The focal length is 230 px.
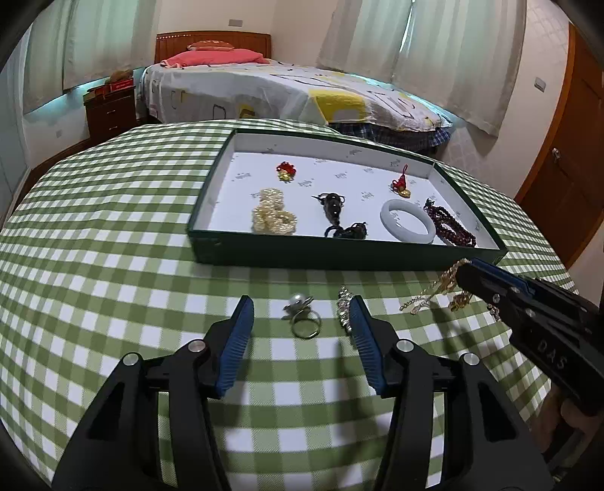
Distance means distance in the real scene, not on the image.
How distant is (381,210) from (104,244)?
0.967ft

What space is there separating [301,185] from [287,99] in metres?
0.370

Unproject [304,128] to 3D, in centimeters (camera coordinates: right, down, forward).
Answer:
(0.4, -24.5, 45.2)

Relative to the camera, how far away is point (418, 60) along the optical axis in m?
1.145

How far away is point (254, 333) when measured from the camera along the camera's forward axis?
5.39 inches

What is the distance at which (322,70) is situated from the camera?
63.48 inches

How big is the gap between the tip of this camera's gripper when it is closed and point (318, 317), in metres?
0.029

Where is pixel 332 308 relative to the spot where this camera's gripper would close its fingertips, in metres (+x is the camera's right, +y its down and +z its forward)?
(0.022, 0.011, 0.029)

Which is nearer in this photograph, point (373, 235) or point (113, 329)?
point (113, 329)

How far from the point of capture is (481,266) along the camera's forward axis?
129 millimetres

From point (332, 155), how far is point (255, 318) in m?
0.264

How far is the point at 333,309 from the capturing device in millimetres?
159

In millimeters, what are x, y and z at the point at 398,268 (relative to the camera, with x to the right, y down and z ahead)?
(85, 22, 191)

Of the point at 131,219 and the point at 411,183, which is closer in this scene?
the point at 131,219

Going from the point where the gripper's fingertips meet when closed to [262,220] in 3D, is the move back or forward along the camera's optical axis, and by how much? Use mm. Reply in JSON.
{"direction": "forward", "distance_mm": 60}

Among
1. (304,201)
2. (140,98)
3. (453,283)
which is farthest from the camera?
(140,98)

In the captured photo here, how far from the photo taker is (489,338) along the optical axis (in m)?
0.152

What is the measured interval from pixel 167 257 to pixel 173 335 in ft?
0.222

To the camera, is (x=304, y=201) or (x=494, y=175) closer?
(x=304, y=201)

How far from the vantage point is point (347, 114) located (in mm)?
560

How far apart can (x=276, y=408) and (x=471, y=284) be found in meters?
0.144

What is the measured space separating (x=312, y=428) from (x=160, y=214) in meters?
0.216

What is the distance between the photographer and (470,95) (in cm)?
103.2

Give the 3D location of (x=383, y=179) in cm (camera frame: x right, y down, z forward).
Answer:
(11.8, -9.3, 31.6)

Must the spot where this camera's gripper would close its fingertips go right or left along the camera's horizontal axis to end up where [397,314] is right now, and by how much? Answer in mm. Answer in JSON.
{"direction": "right", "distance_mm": 73}

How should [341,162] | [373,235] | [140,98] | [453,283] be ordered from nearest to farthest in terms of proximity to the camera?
[453,283] → [373,235] → [341,162] → [140,98]

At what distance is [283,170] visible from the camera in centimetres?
27.0
